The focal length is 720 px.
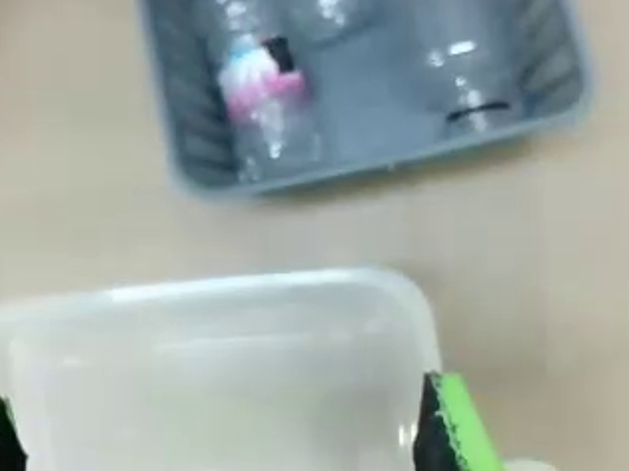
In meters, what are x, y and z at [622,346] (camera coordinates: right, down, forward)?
(0.213, 0.074, 0.466)

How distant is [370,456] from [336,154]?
0.669 ft

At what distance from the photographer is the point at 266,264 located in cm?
48.6

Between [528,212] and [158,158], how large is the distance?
10.03 inches

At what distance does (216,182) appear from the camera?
414 millimetres

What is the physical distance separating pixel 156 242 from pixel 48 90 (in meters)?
0.141

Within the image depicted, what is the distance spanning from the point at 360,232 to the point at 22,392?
273mm

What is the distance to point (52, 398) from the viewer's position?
0.497m

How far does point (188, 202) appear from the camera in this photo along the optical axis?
1.611ft

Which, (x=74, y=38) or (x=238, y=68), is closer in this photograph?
(x=238, y=68)

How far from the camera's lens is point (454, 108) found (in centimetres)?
47.0

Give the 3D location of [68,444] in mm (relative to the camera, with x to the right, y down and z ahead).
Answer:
(-176, 154, 495)

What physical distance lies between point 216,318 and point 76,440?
14.1 centimetres

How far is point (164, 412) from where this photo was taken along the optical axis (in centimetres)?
49.0

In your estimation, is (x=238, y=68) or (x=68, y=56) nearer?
(x=238, y=68)

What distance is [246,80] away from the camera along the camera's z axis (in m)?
0.440

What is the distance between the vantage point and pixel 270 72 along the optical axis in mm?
437

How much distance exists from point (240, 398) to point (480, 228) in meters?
0.197

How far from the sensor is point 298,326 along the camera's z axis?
1.587 ft

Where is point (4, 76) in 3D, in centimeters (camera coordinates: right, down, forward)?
(-23.1, -12.2, 50.4)
